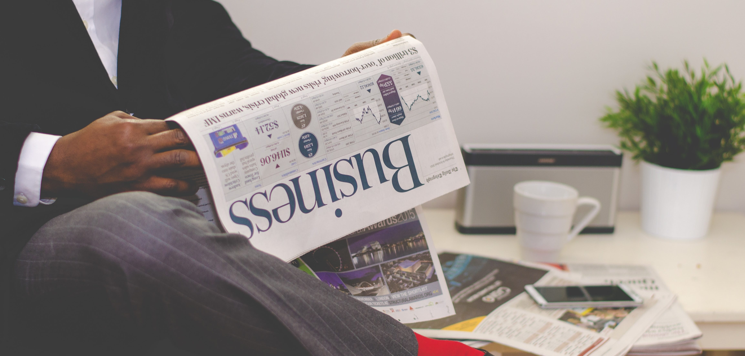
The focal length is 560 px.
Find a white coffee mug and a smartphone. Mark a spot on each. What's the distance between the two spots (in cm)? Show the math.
White coffee mug: pixel (547, 217), depth ≈ 78.3 cm
Smartphone: pixel (583, 296), depth ≈ 69.6 cm
Difference across the image ≈ 9.3 cm
Depth difference = 78.3 − 69.6 = 8.7 cm
Total distance = √(difference across the image² + depth difference²) = √(9.3² + 8.7²) = 12.7 cm
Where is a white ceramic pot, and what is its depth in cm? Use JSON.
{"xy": [677, 201], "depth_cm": 87.4}
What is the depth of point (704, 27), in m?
0.941
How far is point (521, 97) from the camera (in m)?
0.964
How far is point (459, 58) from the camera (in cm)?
93.8
